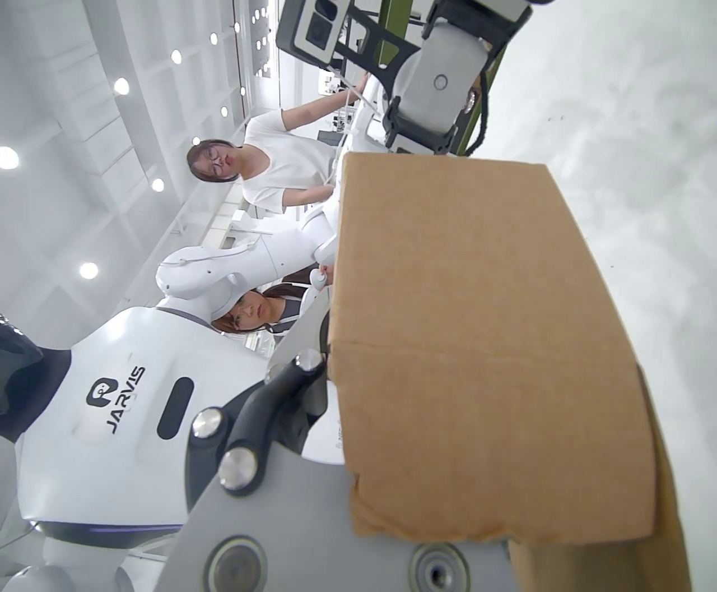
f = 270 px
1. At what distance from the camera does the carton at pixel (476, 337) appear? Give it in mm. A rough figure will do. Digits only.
65
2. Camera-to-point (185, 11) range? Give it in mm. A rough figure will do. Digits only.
4271
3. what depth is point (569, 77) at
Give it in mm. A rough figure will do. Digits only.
292
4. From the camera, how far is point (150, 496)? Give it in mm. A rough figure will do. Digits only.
262
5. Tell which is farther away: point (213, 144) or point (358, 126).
point (213, 144)
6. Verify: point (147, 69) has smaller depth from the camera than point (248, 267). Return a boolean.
False
